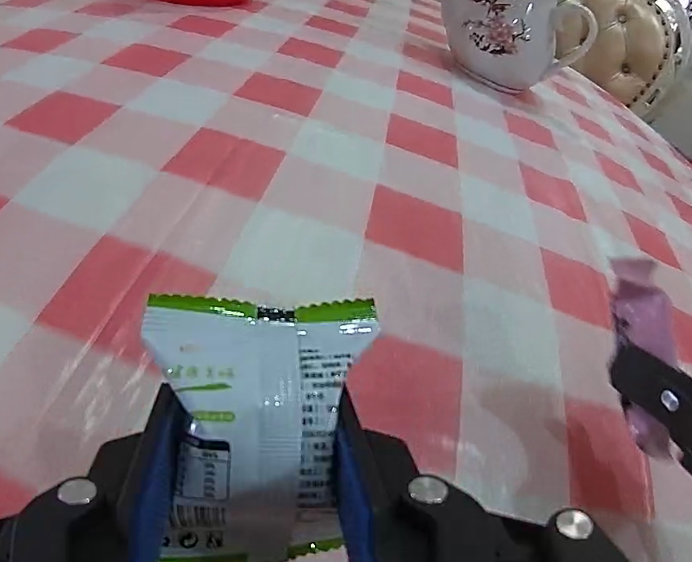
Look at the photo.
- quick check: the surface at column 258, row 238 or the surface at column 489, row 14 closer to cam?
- The surface at column 258, row 238
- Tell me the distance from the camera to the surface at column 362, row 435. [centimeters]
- 10.0 cm
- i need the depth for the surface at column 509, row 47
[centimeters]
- 46.2 cm
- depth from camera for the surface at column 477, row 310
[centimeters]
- 23.8 cm
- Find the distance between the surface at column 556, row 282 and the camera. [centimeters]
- 27.7 cm
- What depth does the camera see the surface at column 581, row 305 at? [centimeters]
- 26.9 cm
